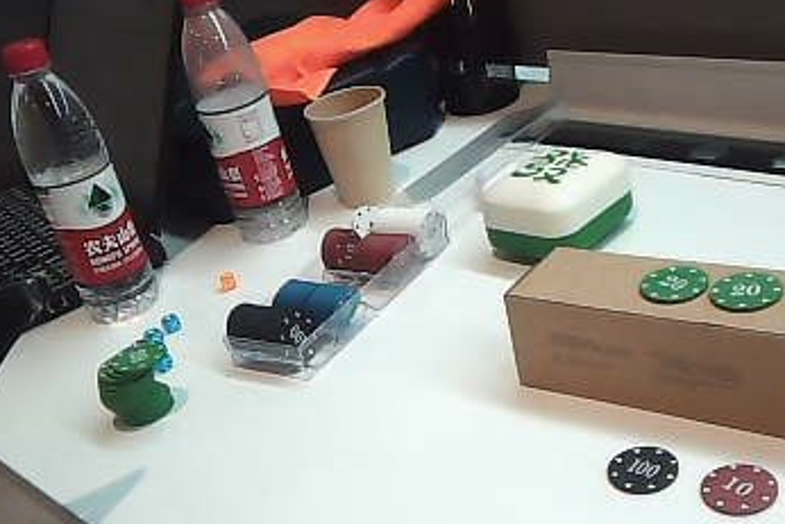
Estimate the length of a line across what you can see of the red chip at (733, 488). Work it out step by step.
Actual span ≈ 3.7 cm
Opposite edges: (702, 488), (777, 488)
Span in pixels = 777 − 702 = 75 px
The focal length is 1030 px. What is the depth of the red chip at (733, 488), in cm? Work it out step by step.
Depth = focal length × actual span ÷ span in pixels = 1030 × 3.7 ÷ 75 = 50.8 cm
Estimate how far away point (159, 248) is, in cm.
94.2
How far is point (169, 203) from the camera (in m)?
0.984
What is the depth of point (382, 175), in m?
0.950
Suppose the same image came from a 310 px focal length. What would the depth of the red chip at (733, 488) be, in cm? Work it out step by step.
Depth = focal length × actual span ÷ span in pixels = 310 × 3.7 ÷ 75 = 15.3 cm
